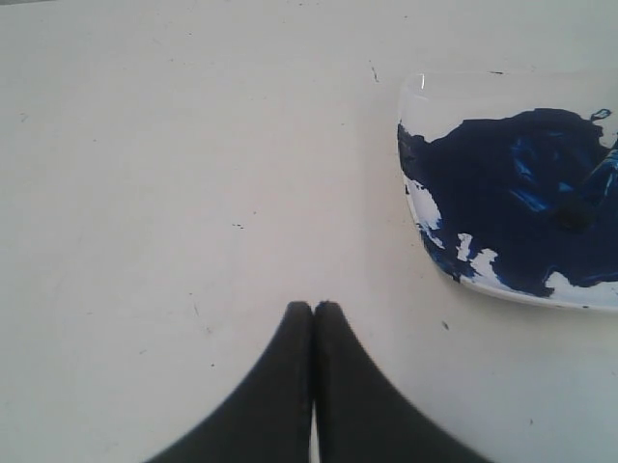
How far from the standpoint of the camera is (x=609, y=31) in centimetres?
49.7

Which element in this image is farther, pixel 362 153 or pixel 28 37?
pixel 28 37

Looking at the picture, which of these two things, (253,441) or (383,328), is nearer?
(253,441)

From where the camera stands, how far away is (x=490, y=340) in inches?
10.03

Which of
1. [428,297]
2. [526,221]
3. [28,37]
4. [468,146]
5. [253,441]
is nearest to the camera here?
[253,441]

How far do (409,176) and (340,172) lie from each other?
5.4cm

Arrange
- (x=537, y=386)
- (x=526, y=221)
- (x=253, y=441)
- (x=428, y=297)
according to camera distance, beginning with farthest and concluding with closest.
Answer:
(x=526, y=221)
(x=428, y=297)
(x=537, y=386)
(x=253, y=441)

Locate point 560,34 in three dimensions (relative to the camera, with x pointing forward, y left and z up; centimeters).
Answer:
(49.6, -26.1, 18.2)

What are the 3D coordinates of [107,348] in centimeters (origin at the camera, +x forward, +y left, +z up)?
(26.0, 10.8, -7.5)

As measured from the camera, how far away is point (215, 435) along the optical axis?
65 millimetres

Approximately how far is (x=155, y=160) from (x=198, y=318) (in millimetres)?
156

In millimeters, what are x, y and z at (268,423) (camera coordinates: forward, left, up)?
(68, 6, -30)

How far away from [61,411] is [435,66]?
0.41 metres

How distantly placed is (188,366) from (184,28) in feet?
1.35

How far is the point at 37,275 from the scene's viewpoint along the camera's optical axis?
0.30 m

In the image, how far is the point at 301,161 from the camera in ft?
1.20

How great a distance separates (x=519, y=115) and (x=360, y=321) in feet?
0.77

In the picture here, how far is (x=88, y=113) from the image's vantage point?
0.43 m

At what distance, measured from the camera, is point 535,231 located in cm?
30.0

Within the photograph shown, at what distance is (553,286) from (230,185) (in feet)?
0.72

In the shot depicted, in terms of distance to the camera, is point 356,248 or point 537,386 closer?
point 537,386

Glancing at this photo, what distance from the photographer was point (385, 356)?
250 mm

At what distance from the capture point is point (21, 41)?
53.1 cm
